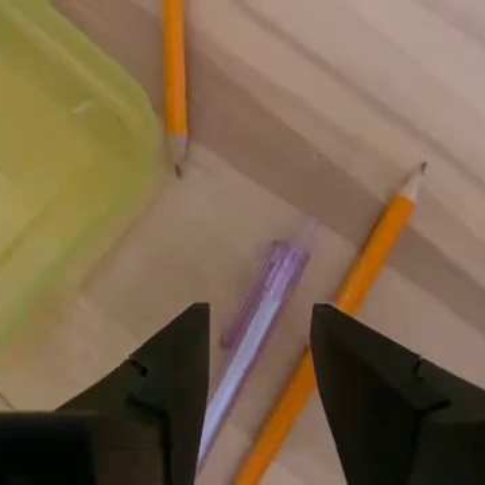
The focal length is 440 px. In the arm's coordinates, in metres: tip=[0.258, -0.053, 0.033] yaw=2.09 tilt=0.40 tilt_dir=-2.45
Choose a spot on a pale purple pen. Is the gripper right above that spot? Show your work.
Pale purple pen: at (268, 295)
Spot straight below the gripper: (262, 297)
Error right in the picture ≈ 0.003 m
Error up in the picture ≈ 0.001 m
Picture right, in the arm's axes = (cos(yaw), sin(yaw)) = (cos(2.09), sin(2.09)) = (-0.496, 0.868)
Picture up, in the arm's axes = (-sin(yaw), cos(yaw)) = (-0.868, -0.496)
Move = error right * picture right + error up * picture up = 0.003 * (-0.496, 0.868) + 0.001 * (-0.868, -0.496) = (-0.002, 0.002) m
Goal = tip + move = (0.258, -0.053) + (-0.002, 0.002) = (0.256, -0.051) m
Distance to move = sqrt((-0.002)^2 + 0.002^2) = 0.003 m
Lined up (within 0.02 m)? 0.003 < 0.02, so yes
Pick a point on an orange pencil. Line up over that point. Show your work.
Orange pencil: at (367, 268)
Spot straight below the gripper: (262, 297)
Error right in the picture ≈ 0.041 m
Error up in the picture ≈ 0.012 m
Picture right, in the arm's axes = (cos(yaw), sin(yaw)) = (cos(2.09), sin(2.09)) = (-0.496, 0.868)
Picture up, in the arm's axes = (-sin(yaw), cos(yaw)) = (-0.868, -0.496)
Move = error right * picture right + error up * picture up = 0.041 * (-0.496, 0.868) + 0.012 * (-0.868, -0.496) = (-0.031, 0.030) m
Goal = tip + move = (0.258, -0.053) + (-0.031, 0.030) = (0.227, -0.023) m
Distance to move = sqrt((-0.031)^2 + 0.030^2) = 0.043 m
Already lined up (within 0.02 m)? 0.043 >= 0.02, so no
